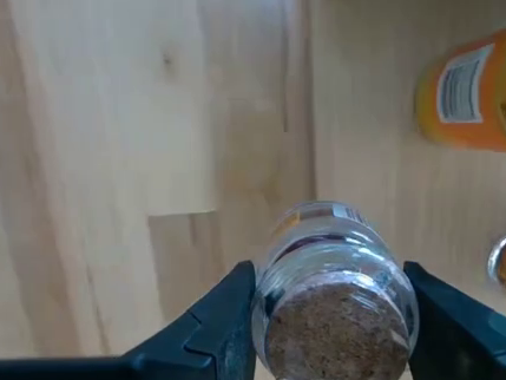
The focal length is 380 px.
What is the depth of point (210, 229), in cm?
24.2
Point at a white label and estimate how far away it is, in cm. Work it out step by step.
Pixel: (457, 84)
Opposite edges: (457, 121), (468, 52)
Span in pixels = sqrt((468 - 457)^2 + (121 - 52)^2) = 70 px
True span ≈ 2.6 cm
Distance = focal length * true span / span in pixels = 380 * 2.6 / 70 = 14.1 cm
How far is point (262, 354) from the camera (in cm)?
8.4
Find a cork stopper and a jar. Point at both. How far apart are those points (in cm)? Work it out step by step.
Cork stopper: at (336, 340), depth ≈ 7.8 cm
Jar: at (334, 305), depth ≈ 7.7 cm
Difference across the image ≈ 0.7 cm
Depth difference = 7.8 - 7.7 = 0.1 cm
Straight-line distance = sqrt(difference across the image^2 + depth difference^2) = sqrt(0.7^2 + 0.1^2) = 0.7 cm
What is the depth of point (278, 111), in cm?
22.9
